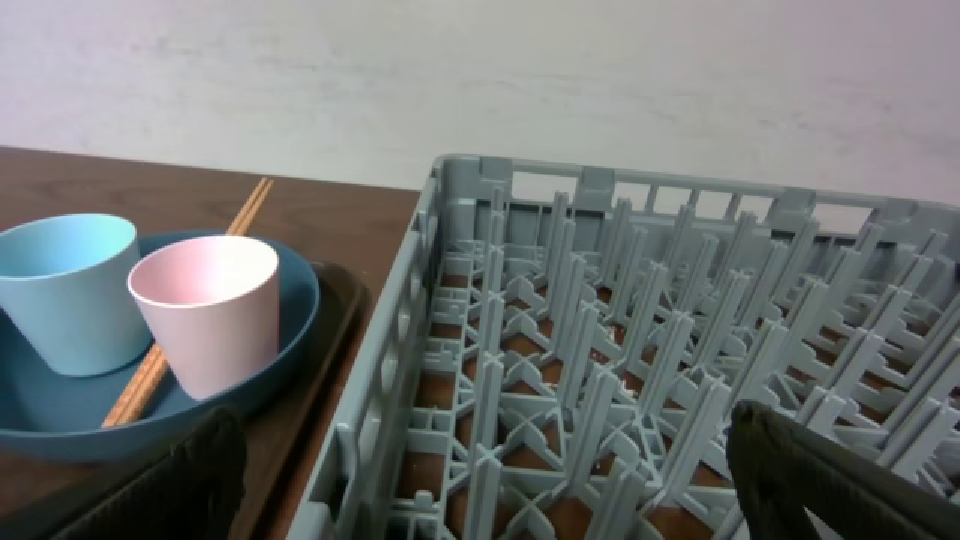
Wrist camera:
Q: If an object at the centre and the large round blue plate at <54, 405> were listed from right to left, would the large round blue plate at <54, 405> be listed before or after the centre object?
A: after
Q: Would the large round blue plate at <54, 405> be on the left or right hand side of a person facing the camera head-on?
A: right
